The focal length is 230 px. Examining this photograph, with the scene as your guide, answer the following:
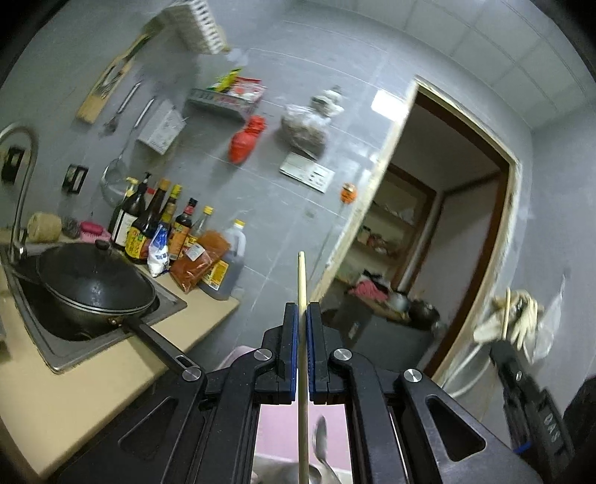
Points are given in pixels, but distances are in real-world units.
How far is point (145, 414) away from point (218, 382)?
0.031 metres

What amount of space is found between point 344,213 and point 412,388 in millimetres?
740

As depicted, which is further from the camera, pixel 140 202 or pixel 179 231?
pixel 179 231

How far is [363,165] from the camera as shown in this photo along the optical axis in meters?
0.759

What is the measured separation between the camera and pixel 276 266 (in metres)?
0.771

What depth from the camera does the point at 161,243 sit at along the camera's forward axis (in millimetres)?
606

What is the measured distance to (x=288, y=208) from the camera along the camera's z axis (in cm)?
76.4

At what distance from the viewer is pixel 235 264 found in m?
0.690

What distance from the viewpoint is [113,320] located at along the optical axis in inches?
11.52

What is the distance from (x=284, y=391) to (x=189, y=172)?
0.882 meters

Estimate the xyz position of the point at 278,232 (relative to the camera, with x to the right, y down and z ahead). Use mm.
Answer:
(-69, -64, 767)

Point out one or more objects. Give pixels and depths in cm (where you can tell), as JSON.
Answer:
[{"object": "grey tiled wall", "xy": [335, 75], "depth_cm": 74.2}, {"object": "lidded wok", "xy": [93, 282]}, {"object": "sink", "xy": [56, 357]}, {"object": "bottles", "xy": [154, 221], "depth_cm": 57.3}]

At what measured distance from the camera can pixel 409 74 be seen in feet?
2.428

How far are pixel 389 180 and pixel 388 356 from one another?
5.396 ft

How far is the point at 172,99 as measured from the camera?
585 millimetres

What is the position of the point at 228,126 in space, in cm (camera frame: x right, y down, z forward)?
(-27.0, -48.1, 75.6)

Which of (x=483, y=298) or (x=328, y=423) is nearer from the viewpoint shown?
(x=328, y=423)

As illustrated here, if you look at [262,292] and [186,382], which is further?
[262,292]
